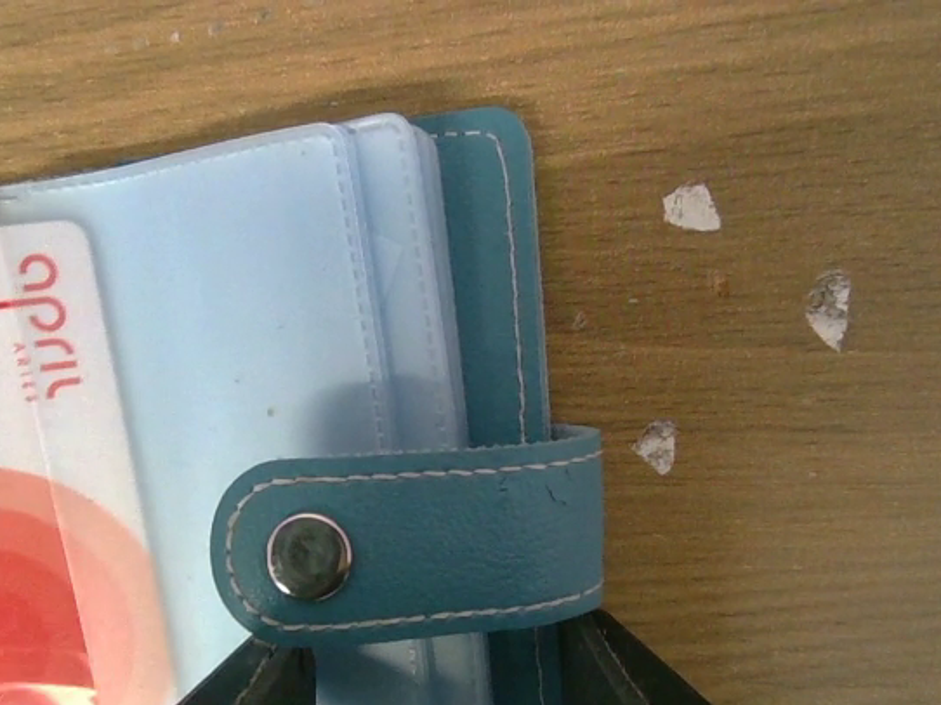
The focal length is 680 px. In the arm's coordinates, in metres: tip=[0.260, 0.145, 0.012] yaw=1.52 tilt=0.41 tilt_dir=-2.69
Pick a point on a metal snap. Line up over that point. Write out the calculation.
Metal snap: at (308, 546)
Spot straight below the gripper: (440, 653)
Offset right in the image ~ -0.009 m
Offset up in the image ~ 0.023 m
Image right, in the arm's axes = (cos(yaw), sin(yaw)) = (cos(1.52), sin(1.52)) = (0.051, 0.999)
Image up, in the arm's axes = (-sin(yaw), cos(yaw)) = (-0.999, 0.051)
Move = offset right * image right + offset up * image up = -0.009 * (0.051, 0.999) + 0.023 * (-0.999, 0.051) = (-0.023, -0.008) m
Goal = tip + move = (0.260, 0.145) + (-0.023, -0.008) = (0.237, 0.137) m
Length of the move = sqrt((-0.023)**2 + (-0.008)**2) = 0.024 m
Lined up before the move (within 0.02 m)? 0.024 >= 0.02, so no
